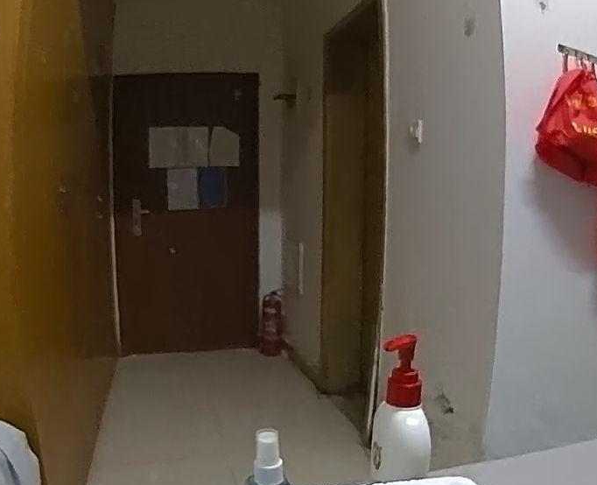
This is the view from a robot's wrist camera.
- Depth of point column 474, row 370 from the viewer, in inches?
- 60.3in
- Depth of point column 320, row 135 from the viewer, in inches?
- 119.5in
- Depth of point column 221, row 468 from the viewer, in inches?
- 81.4in
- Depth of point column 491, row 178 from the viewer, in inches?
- 58.3in
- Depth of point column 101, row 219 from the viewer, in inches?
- 123.1in
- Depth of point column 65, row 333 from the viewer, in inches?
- 72.2in
